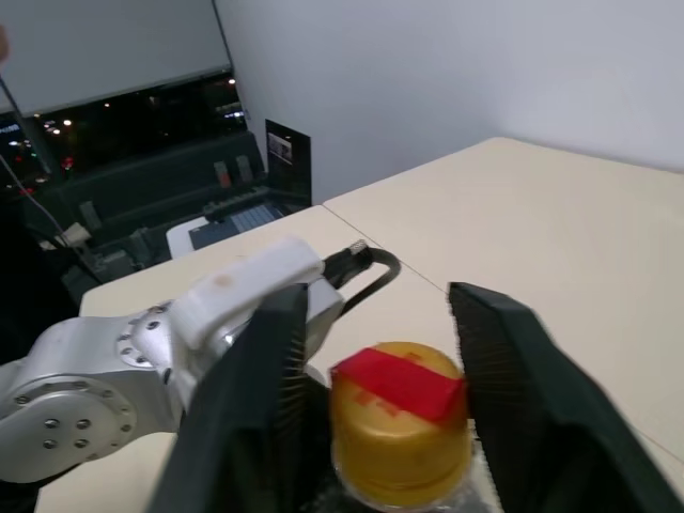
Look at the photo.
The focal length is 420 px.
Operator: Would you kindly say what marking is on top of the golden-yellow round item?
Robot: It has a bright red strip running across its top.
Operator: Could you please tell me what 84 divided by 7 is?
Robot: It is 12.
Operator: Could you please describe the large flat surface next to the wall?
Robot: It is a smooth, pale cream tabletop with visible seams.
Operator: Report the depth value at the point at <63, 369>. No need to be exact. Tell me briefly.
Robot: It's 18 centimetres away.
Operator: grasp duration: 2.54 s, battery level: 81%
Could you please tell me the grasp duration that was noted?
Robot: The grasp duration was 2.54 s.
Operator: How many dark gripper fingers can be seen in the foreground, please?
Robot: There are two dark gripper fingers in the foreground.
